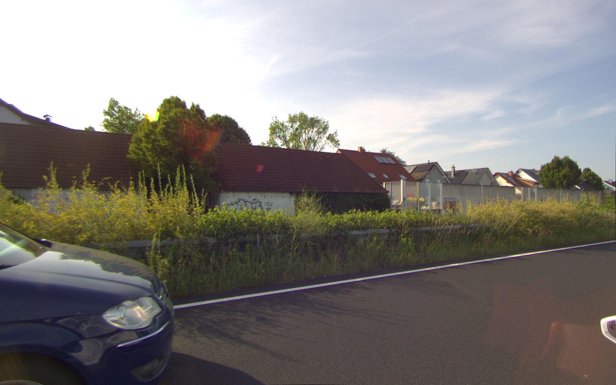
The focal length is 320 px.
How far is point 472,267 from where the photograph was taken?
6.72 m

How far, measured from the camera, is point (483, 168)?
5983 centimetres

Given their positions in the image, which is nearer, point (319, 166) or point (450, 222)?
point (450, 222)

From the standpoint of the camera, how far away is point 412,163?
56697 millimetres

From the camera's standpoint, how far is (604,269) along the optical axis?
6.75 meters

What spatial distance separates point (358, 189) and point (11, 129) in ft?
86.3

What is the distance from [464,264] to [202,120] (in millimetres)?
20103

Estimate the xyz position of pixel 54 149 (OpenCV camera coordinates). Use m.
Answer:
(-16.51, -2.85, 20.40)

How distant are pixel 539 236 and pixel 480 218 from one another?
2091 millimetres

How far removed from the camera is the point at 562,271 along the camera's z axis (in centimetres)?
654

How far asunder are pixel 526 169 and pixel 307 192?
6892cm

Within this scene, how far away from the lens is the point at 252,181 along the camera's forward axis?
25.6 metres

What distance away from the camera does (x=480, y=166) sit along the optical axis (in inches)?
2392

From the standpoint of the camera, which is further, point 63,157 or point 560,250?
point 63,157

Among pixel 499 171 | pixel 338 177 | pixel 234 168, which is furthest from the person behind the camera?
pixel 499 171

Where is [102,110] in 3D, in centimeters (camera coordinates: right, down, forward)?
(-2988, -1168, 4540)

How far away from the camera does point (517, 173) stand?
244 feet

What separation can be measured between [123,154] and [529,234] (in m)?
22.3

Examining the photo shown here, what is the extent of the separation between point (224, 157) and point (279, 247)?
21.0m

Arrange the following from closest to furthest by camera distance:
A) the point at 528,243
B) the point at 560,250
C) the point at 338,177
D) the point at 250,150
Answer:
1. the point at 560,250
2. the point at 528,243
3. the point at 250,150
4. the point at 338,177

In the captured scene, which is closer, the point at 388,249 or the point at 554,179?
the point at 388,249

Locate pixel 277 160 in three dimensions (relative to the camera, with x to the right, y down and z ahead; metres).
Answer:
(-3.00, -3.02, 28.58)

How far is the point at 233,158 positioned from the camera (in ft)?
86.4
